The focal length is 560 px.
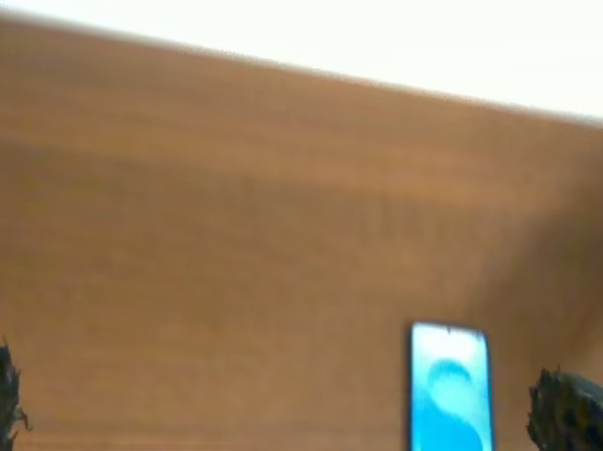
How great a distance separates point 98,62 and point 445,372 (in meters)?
0.438

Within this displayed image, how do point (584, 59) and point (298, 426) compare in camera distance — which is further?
point (584, 59)

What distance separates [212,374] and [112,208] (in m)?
0.168

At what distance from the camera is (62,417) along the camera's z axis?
417 millimetres

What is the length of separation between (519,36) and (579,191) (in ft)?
0.611

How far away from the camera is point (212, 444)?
1.432ft

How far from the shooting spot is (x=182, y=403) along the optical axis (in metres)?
0.442

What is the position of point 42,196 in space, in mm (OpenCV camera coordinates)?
(-225, -25, 475)

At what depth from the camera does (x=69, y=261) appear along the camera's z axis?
18.12 inches

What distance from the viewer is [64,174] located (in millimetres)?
487

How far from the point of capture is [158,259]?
0.480m

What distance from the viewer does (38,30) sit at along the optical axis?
534 mm

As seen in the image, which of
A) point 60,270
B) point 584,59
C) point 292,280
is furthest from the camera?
point 584,59

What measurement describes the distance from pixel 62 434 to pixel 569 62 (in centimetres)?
60.4

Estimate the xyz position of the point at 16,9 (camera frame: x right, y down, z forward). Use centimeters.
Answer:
(-28.5, -21.6, 53.7)

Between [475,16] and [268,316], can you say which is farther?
[475,16]

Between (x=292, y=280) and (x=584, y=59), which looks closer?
(x=292, y=280)

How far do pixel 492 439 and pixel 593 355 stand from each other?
14.5 cm

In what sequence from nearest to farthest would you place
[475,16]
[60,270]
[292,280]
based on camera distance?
[60,270]
[292,280]
[475,16]

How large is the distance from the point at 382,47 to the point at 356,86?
4.9 centimetres

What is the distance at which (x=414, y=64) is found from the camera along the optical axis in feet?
2.017

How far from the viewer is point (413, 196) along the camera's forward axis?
0.568 metres

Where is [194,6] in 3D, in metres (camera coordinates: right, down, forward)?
(-0.107, -0.220, 0.543)
